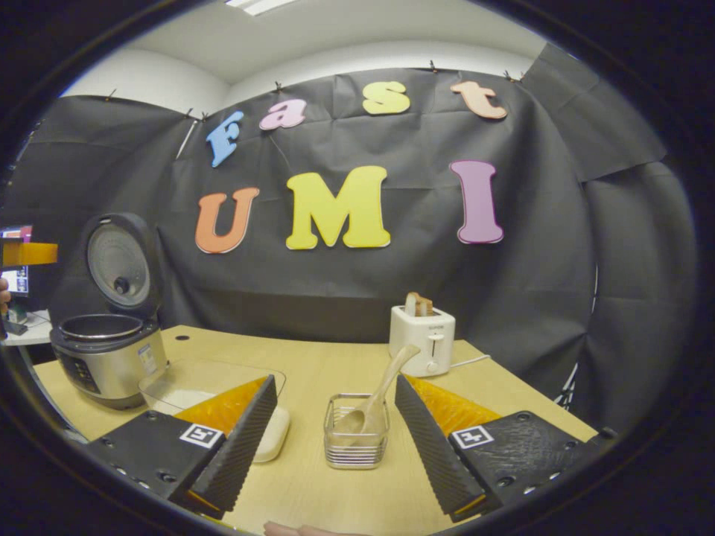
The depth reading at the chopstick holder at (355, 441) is 20 cm.
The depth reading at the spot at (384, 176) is 76 cm.
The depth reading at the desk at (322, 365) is 58 cm.
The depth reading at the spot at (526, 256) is 65 cm.
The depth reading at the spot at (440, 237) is 71 cm.
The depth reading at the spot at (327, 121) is 83 cm.
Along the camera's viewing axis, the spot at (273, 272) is 80 cm out.
